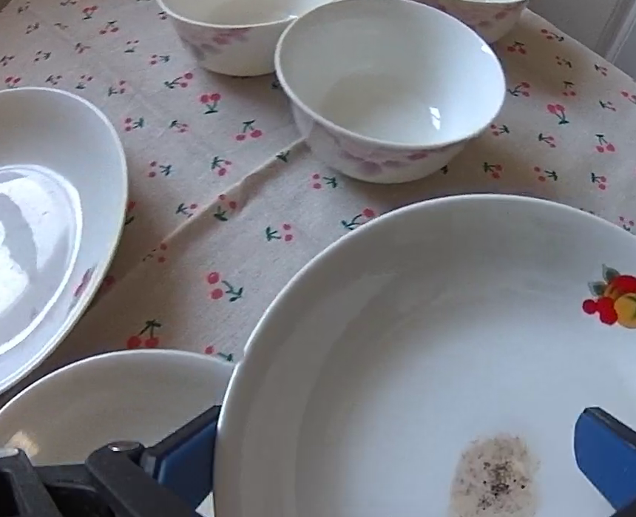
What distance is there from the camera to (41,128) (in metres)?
0.270

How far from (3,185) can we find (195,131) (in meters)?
0.115

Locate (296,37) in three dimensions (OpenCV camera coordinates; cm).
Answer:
(-1.4, -10.9, 25.8)

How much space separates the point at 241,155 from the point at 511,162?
146 mm

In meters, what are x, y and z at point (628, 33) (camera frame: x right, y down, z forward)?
(0.423, -0.327, 0.642)

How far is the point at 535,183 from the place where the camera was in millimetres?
281

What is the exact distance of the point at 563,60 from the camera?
1.121 ft

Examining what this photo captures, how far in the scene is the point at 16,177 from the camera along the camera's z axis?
0.273 metres

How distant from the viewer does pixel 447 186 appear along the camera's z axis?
27.7 cm

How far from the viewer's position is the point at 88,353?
223 millimetres

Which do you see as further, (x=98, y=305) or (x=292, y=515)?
(x=98, y=305)

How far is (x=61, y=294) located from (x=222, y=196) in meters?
0.090

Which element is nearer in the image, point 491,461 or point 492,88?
point 491,461

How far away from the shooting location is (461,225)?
16.3 cm

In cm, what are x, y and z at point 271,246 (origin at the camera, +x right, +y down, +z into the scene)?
(-2.1, -0.5, 25.3)

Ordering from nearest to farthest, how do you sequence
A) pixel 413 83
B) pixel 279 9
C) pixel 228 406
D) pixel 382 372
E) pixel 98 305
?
pixel 228 406
pixel 382 372
pixel 98 305
pixel 413 83
pixel 279 9

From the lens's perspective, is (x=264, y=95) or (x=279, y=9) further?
(x=279, y=9)

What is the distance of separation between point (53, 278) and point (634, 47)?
760 mm

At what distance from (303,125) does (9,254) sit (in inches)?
6.32

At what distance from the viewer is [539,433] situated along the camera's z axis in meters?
0.154

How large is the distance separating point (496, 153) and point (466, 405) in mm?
178

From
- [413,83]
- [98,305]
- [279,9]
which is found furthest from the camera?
[279,9]

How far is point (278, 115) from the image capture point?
30.0cm
